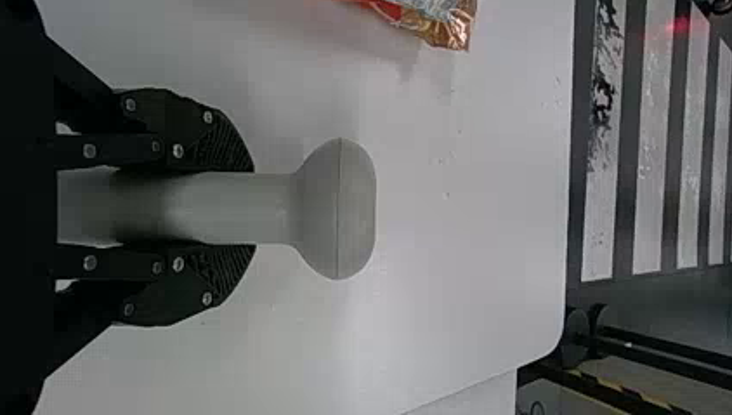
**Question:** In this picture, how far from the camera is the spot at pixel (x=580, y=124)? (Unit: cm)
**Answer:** 200.6 cm

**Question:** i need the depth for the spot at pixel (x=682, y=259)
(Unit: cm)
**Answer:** 312.1 cm

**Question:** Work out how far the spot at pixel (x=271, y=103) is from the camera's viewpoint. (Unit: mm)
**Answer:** 234 mm

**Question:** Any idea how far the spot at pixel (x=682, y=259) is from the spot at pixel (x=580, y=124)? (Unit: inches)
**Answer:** 82.1 in

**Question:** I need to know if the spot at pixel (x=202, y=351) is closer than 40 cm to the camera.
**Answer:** yes

